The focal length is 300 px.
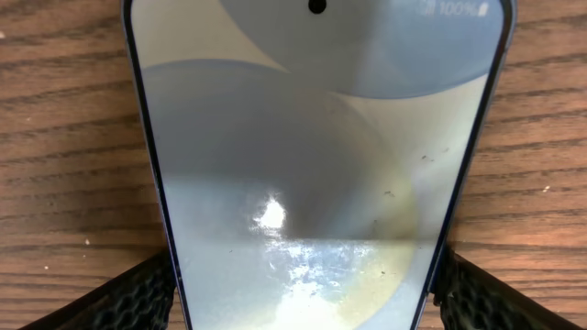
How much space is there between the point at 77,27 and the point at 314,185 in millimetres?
63

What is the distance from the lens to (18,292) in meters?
0.101

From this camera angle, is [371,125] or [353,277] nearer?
[371,125]

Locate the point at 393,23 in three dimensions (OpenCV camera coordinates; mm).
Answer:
(18, -27, 56)

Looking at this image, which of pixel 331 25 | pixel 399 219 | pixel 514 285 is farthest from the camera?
pixel 514 285

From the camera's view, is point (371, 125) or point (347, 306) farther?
point (347, 306)

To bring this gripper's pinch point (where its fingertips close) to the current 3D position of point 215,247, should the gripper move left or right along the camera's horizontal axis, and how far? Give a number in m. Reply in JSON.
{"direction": "left", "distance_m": 0.021}

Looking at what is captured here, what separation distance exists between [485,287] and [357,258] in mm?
33

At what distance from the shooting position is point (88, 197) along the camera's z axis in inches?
3.31

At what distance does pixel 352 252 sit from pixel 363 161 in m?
0.028

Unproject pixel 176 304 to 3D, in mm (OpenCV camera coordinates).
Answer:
(-41, 49, 104)

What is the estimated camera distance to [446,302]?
9.2 centimetres

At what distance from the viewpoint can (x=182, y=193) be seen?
0.245 feet

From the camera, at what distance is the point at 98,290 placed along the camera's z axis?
0.062m

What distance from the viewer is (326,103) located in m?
0.063

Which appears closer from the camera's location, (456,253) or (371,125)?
(371,125)

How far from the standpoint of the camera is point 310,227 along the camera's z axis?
78 mm

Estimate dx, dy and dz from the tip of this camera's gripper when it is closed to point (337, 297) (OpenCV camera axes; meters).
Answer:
(0.014, 0.006, -0.005)

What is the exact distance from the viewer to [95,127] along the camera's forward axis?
7.5 centimetres

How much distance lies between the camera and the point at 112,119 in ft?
0.243

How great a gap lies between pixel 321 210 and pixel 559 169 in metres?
0.066

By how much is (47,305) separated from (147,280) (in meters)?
0.061

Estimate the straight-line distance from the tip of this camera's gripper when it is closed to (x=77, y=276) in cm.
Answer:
7.1

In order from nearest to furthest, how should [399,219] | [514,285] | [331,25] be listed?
[331,25] < [399,219] < [514,285]

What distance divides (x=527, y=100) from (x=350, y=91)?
0.046m

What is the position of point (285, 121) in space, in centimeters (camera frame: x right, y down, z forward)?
(-0.2, -1.0, 6.5)

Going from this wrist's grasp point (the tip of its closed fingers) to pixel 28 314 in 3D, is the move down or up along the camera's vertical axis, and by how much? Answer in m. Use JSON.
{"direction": "down", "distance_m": 0.020}
